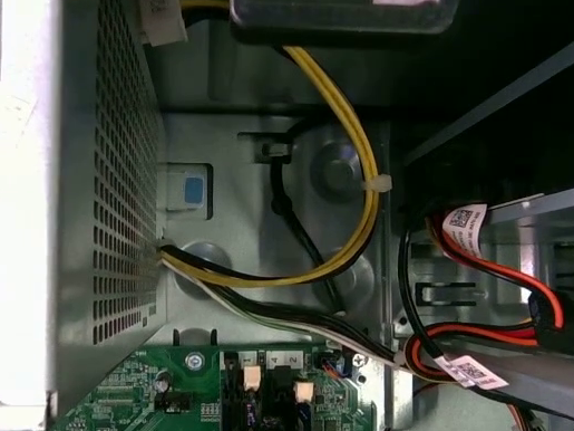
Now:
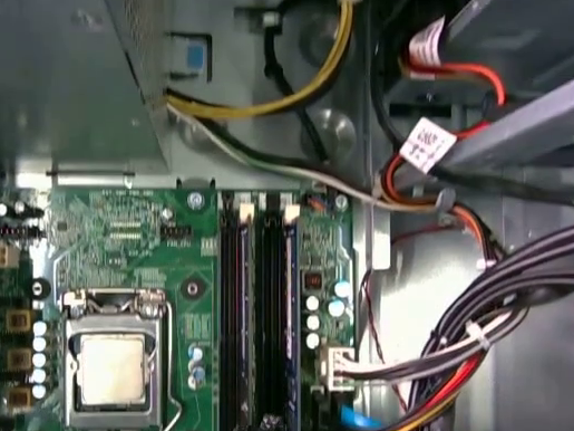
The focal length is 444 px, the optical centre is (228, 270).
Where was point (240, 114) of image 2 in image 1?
[246, 285]
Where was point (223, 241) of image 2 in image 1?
[226, 407]
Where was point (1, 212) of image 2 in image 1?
out of view
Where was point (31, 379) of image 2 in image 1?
out of view
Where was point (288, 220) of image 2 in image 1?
[300, 399]
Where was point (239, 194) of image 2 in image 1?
[243, 353]
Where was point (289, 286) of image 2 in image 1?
out of view
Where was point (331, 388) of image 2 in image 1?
out of view
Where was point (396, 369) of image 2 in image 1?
out of view
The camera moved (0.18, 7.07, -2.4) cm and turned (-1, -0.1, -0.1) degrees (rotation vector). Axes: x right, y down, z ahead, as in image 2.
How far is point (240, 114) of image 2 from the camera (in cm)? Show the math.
Match in image 1: (246, 285)
Lens distortion: small
Without the rotation = (246, 285) rotated by (1, 0.1, 0.1) degrees = (247, 277)
Disparity in y = 277 − 114 = 163 px
Pixels from centre = 277 − 270 = 7 px
Depth = (focal length × move down − pixels from centre × move ahead) ÷ disparity = (444 × 7.07 − 7 × (-2.4)) ÷ 163 = (3139.08 − (-16.8)) ÷ 163 = 3155.88 ÷ 163 = 19.4 cm
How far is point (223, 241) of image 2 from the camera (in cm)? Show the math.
Match in image 1: (226, 407)
Lens distortion: small
Without the rotation = (226, 407) rotated by (1, 0.1, 0.1) degrees = (227, 399)
Disparity in y = 399 − 241 = 158 px
Pixels from centre = 399 − 270 = 129 px
Depth = (focal length × move down − pixels from centre × move ahead) ÷ disparity = (444 × 7.07 − 129 × (-2.4)) ÷ 158 = (3139.08 − (-309.6)) ÷ 158 = 3448.68 ÷ 158 = 21.8 cm
